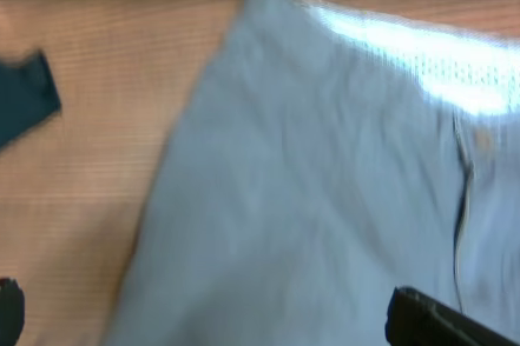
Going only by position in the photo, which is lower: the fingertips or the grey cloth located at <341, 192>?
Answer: The fingertips are lower in the photo.
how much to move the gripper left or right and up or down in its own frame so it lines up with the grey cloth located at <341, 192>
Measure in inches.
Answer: Move 3.8 inches to the right and 2.7 inches down.
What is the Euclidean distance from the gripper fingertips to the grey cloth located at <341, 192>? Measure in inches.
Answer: It's 8.2 inches.
